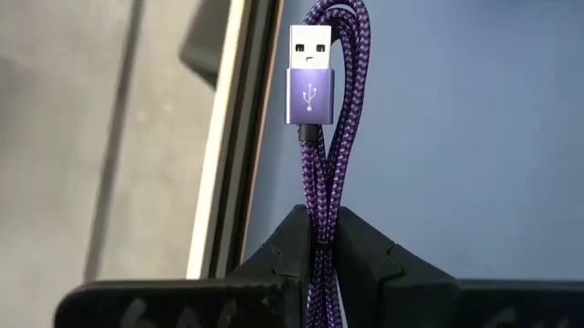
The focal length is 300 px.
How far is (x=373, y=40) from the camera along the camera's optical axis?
196 mm

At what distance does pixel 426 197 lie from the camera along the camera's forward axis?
17.3 cm

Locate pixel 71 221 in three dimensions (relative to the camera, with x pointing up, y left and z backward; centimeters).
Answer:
(-26.0, 105.4, -138.2)

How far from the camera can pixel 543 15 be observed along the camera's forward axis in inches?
6.54

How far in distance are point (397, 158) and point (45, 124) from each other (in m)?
1.88

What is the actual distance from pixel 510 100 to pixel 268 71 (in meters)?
0.15

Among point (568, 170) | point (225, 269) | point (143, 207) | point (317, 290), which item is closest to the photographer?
point (317, 290)

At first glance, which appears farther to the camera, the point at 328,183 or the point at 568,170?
the point at 568,170

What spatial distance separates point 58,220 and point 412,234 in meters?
1.74

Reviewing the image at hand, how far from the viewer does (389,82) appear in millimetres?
189

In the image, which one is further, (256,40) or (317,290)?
(256,40)

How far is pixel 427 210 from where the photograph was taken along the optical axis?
17.2cm

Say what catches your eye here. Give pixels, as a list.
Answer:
- dark purple braided USB-C cable [344, 137]

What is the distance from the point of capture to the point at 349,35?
9.9cm

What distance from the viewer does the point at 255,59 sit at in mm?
218

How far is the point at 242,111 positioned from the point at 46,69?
73.31 inches

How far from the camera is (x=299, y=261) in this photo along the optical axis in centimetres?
6.5

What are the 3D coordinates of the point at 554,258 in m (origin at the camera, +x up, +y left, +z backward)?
(-0.047, -0.134, -0.151)
